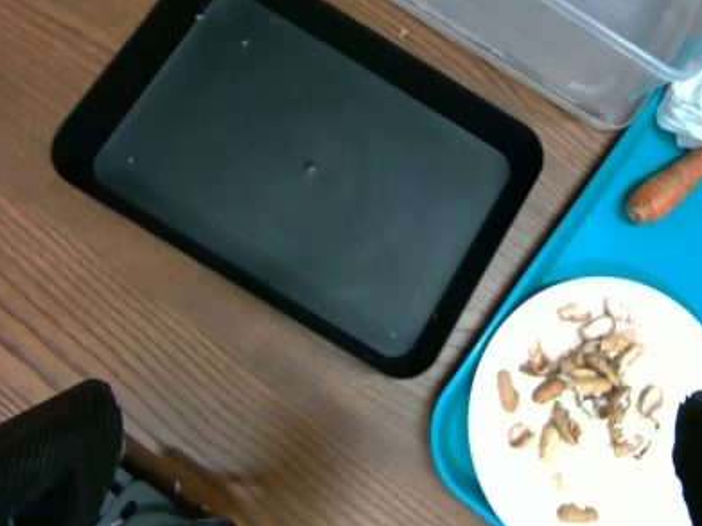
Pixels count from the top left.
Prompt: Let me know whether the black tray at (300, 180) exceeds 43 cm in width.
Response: No

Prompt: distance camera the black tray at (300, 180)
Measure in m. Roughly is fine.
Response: It's roughly 0.40 m from the lens.

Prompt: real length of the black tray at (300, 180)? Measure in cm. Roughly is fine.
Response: Somewhere around 28 cm.

